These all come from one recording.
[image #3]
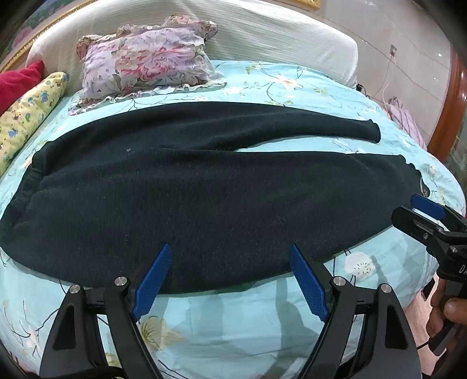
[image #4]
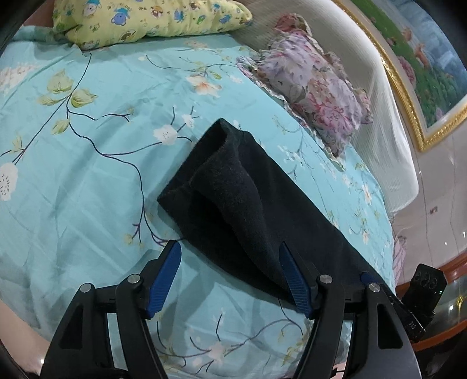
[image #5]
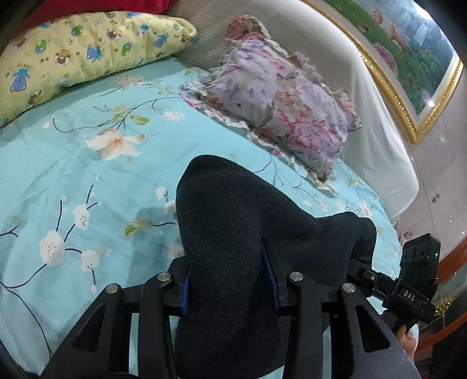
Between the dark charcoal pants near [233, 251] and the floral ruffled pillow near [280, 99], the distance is 34.6 cm.
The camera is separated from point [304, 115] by 34.4 cm.
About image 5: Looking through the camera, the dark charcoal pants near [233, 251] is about 9.3 cm away.
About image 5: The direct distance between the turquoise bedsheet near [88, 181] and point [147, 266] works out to 10.0 cm.
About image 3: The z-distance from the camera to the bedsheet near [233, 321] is 9.6 cm.
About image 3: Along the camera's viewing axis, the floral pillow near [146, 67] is 33.3 cm out.
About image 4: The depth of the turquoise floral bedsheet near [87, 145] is 11.1 cm.
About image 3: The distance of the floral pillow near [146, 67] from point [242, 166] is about 39.6 cm.
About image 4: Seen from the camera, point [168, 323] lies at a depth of 10.5 cm.
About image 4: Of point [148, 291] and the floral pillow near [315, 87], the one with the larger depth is the floral pillow near [315, 87].
